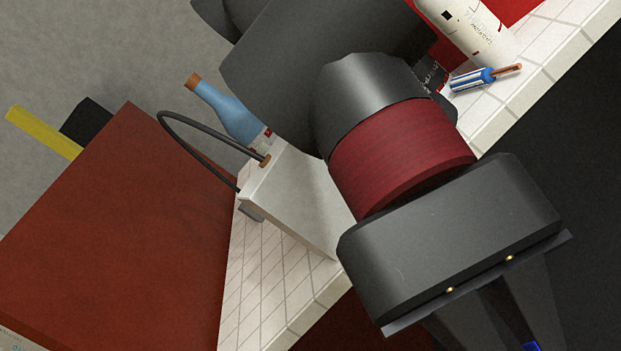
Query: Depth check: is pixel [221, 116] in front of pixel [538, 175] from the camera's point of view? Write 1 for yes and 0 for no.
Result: 1
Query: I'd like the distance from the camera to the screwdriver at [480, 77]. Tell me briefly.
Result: Maybe 71 centimeters.
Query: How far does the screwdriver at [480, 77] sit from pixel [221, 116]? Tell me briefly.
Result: approx 45 centimeters
